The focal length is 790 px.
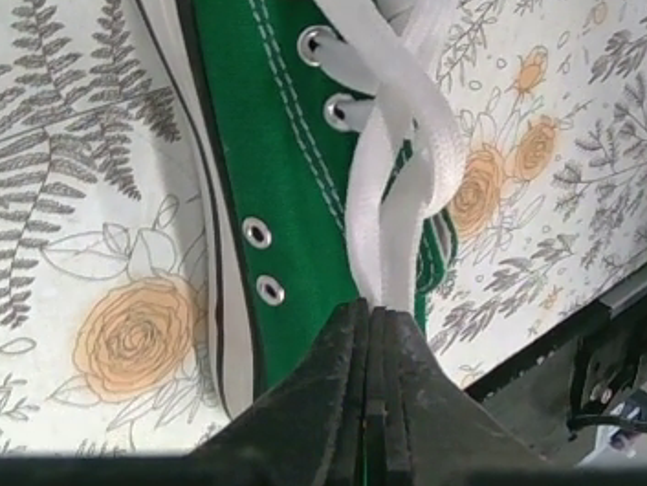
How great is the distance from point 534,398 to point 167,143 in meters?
0.285

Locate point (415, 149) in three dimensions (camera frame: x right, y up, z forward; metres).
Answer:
(0.019, 0.019, 0.161)

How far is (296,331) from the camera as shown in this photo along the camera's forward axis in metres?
0.213

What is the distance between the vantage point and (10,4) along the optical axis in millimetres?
179

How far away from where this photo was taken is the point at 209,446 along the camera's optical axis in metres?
0.082

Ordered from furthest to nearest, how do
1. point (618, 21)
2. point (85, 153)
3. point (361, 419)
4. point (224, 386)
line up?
point (618, 21) → point (224, 386) → point (85, 153) → point (361, 419)

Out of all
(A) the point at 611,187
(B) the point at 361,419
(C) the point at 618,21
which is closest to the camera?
(B) the point at 361,419

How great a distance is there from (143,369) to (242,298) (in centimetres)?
4.8

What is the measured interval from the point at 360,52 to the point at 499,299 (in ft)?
0.756

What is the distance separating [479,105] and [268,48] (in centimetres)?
14.6

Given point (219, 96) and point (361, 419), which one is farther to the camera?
point (219, 96)

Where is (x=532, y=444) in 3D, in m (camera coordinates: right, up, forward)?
(0.122, -0.117, 0.450)

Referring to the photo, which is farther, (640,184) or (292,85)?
(640,184)

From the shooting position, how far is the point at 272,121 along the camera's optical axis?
0.183 m

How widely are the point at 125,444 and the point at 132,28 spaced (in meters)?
0.129

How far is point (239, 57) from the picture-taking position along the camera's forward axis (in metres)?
0.176

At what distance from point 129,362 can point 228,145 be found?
0.279ft

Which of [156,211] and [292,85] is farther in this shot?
[156,211]

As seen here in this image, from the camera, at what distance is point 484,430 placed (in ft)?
0.281

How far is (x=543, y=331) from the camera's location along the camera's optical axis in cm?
40.9

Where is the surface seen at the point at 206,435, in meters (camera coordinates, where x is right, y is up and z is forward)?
(-0.039, -0.066, 0.275)

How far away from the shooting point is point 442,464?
0.247ft

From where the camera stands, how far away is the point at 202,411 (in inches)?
10.58
